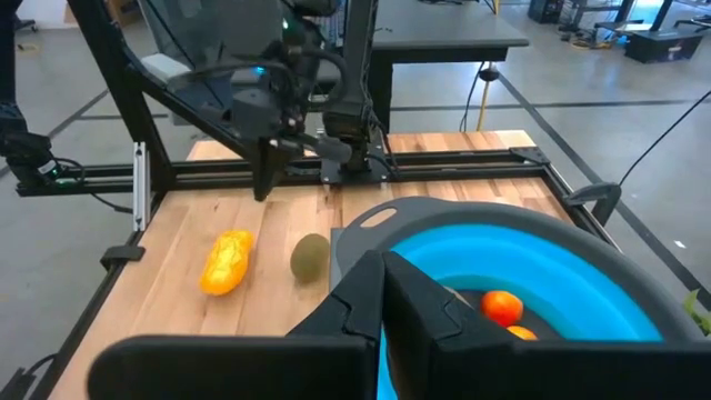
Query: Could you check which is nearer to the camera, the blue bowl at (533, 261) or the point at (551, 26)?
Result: The blue bowl at (533, 261)
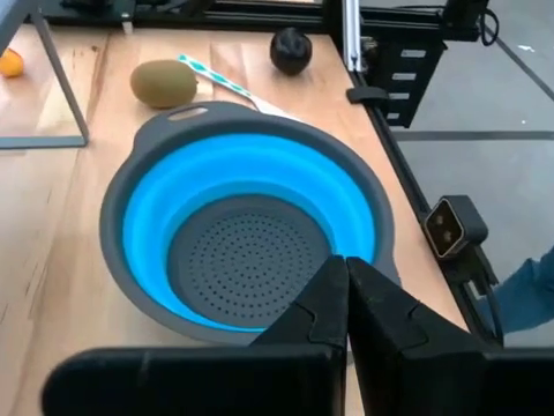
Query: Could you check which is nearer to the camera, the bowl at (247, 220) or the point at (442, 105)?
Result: The bowl at (247, 220)
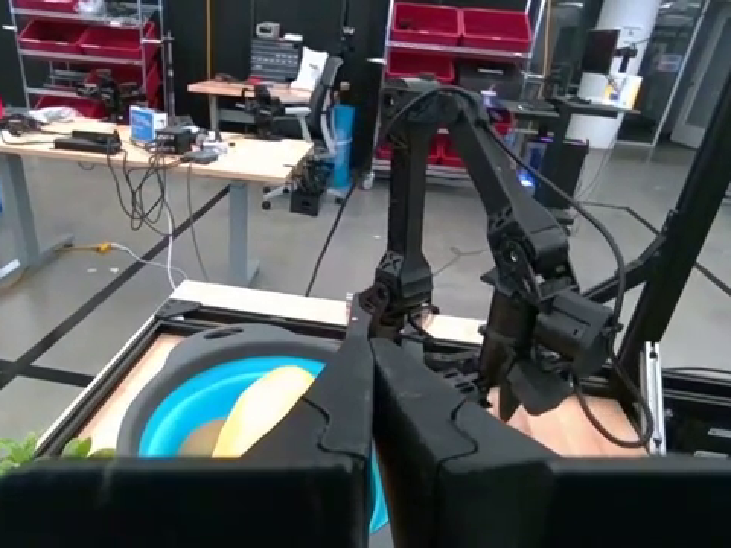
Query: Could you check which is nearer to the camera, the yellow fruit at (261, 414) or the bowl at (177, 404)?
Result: The yellow fruit
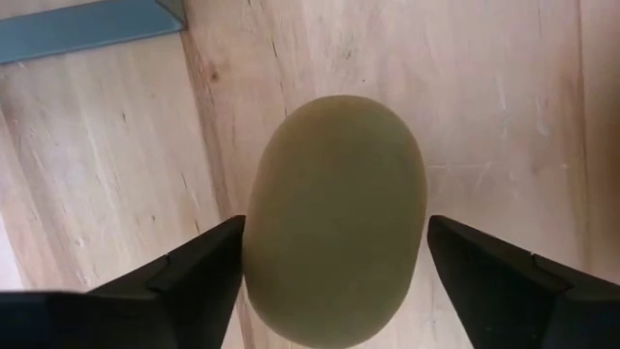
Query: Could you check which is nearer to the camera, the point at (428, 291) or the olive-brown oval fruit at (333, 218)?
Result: The olive-brown oval fruit at (333, 218)
